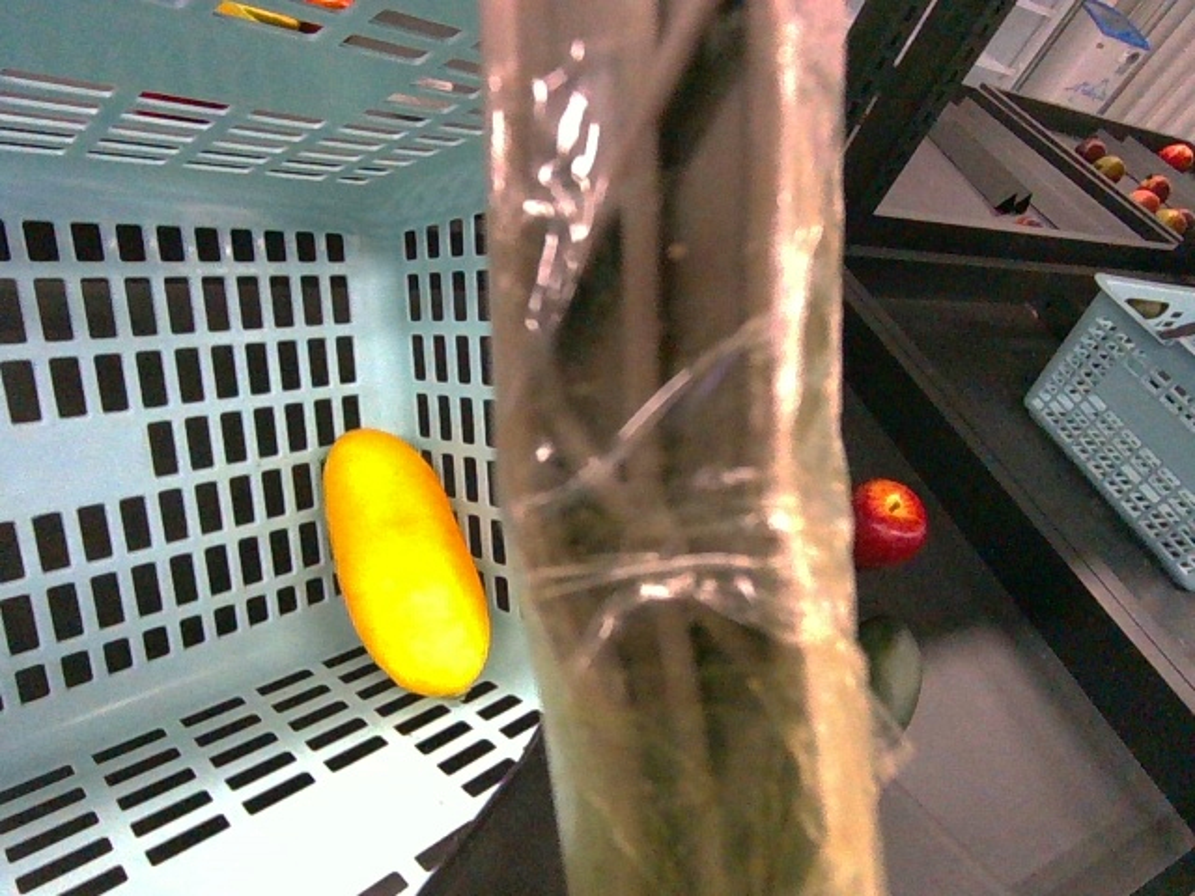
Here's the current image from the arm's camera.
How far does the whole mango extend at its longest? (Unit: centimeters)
Best guess, 12.4 centimetres.
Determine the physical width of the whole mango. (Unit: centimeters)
Approximately 5.5 centimetres.
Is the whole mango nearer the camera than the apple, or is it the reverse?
That's the whole mango.
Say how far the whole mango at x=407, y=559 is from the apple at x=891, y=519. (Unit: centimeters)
The distance is about 50.1 centimetres.
